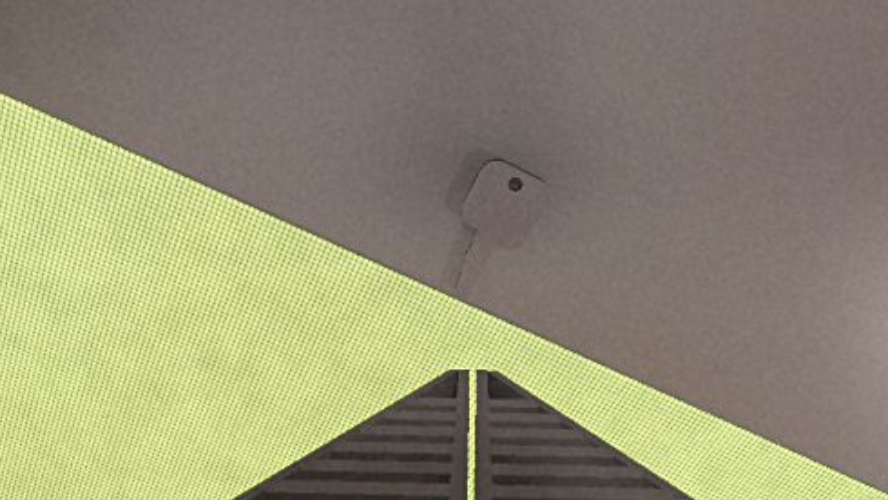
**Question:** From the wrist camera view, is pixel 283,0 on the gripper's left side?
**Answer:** yes

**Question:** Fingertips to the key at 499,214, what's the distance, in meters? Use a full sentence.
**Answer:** Right now, the key at 499,214 is 0.070 m from the gripper tips.

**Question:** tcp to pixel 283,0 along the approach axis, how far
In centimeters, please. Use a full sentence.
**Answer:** The forward distance from the fingertips along the tool axis to pixel 283,0 is 7.5 cm.

